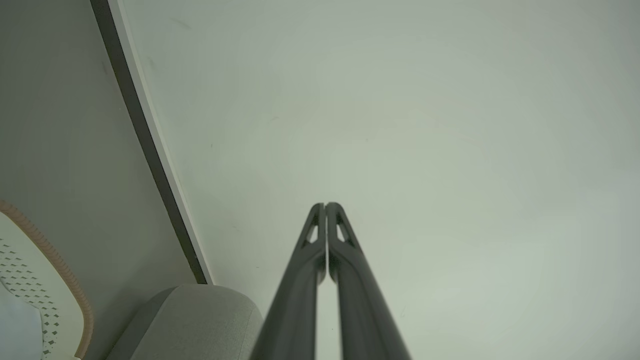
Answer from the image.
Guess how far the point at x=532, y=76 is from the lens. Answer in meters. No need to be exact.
0.55m.

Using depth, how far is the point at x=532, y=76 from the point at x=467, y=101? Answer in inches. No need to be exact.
6in.

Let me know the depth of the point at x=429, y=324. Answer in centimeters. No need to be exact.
107cm.

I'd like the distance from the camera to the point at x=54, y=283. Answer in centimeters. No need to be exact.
33cm.

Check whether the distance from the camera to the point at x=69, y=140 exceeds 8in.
Yes.

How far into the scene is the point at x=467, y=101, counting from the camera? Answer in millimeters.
583mm.

